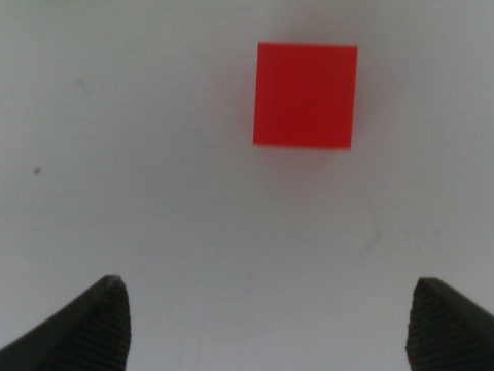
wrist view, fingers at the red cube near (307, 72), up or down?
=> up
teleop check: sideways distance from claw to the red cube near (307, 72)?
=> 25 millimetres right
